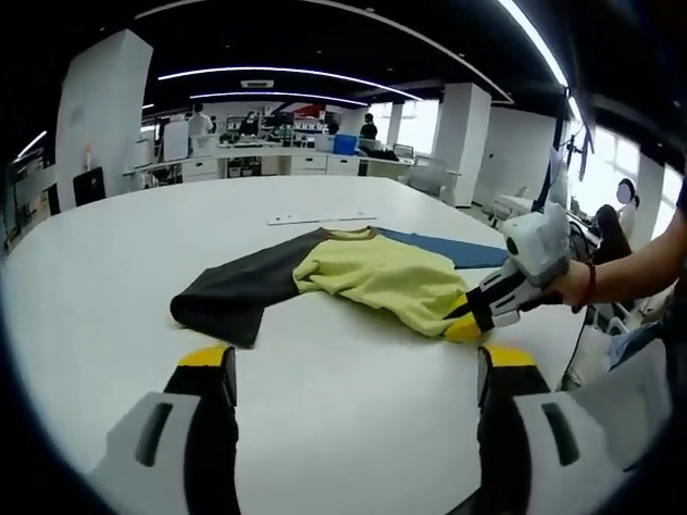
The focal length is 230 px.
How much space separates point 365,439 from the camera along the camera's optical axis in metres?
0.148

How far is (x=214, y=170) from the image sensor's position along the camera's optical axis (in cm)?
185.4

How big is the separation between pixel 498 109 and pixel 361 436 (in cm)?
614.6

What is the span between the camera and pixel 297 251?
1.352 ft

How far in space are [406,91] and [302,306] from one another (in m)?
6.441

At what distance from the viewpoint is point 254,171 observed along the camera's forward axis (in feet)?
14.189

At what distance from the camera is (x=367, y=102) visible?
233.61 inches

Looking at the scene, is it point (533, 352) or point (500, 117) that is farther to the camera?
point (500, 117)

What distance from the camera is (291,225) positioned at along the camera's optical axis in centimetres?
51.6

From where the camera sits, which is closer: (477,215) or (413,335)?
(413,335)

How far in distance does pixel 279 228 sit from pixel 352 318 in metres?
0.298

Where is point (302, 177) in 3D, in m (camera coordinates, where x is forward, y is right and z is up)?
(1.004, -0.191, 0.367)

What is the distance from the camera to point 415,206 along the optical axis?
791mm

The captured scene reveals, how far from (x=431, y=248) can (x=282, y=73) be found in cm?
606.0

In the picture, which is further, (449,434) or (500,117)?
(500,117)

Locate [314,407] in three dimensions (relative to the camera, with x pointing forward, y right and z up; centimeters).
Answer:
(17.3, -2.7, -13.5)

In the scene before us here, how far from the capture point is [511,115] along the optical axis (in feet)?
11.022

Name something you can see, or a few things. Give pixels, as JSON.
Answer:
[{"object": "large white round-edged table", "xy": [126, 280]}]
